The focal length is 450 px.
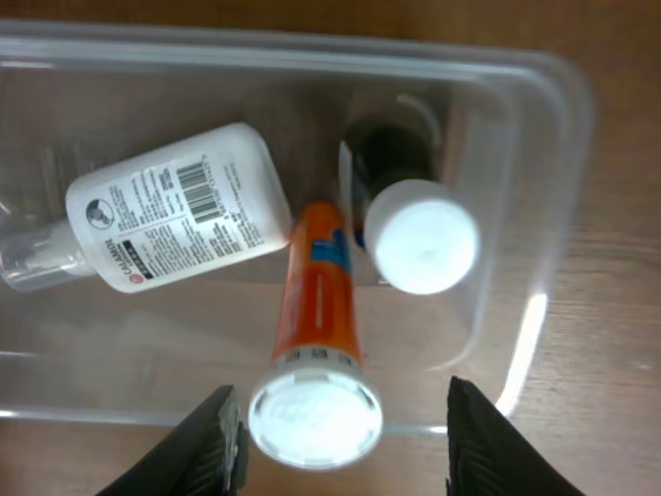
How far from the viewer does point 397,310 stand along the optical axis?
26.3 centimetres

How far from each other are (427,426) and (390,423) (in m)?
0.03

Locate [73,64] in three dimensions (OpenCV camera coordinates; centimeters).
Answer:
(-12.3, -8.8, 21.1)

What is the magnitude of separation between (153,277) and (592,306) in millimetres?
246

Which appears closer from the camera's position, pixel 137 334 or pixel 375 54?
pixel 375 54

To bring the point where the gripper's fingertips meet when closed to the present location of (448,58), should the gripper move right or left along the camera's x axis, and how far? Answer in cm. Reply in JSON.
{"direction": "right", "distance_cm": 5.7}

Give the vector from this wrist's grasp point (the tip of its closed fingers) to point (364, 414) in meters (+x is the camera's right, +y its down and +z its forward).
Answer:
(0.010, 0.006, 0.015)

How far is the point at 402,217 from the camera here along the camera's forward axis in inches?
4.69

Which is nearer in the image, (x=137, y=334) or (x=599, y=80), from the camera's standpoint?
(x=599, y=80)

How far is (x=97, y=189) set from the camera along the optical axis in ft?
0.66

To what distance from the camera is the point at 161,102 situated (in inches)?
8.59

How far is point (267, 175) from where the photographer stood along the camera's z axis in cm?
20.2

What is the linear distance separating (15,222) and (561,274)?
0.30 metres

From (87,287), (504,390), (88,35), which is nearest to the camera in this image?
(88,35)

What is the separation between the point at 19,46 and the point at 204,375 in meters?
0.20

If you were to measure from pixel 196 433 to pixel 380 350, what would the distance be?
0.21 meters

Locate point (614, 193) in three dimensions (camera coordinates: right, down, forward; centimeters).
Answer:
(15.1, -2.9, 23.8)

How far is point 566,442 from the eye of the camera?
0.30 metres

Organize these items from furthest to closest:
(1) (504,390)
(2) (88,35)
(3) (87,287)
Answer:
(1) (504,390), (3) (87,287), (2) (88,35)

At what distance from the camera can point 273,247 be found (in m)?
0.21

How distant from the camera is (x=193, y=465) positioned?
0.217 ft

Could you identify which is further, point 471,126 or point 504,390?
point 504,390

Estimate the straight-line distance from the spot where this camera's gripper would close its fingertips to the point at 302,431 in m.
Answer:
0.02

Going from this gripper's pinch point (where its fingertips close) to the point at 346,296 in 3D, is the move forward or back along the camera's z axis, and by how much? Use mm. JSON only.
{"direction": "forward", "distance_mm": 55}

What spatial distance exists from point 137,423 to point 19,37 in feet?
0.76

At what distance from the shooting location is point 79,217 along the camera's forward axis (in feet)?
0.67

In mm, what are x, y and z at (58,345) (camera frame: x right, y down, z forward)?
(-166, 59, 269)
